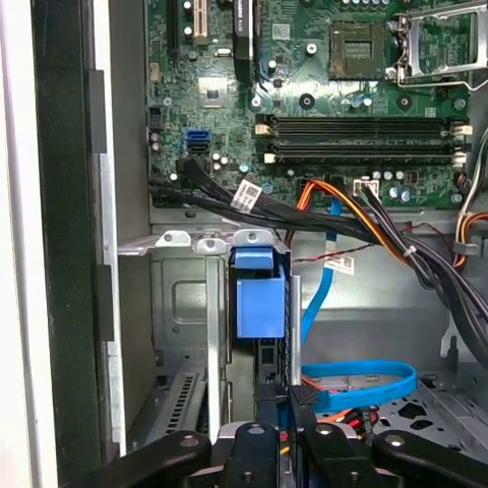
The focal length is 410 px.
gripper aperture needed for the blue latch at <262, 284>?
2.2 cm

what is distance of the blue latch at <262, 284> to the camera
17.6 cm

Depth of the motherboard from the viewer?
30.4 cm

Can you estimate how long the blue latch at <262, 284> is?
4.0 cm

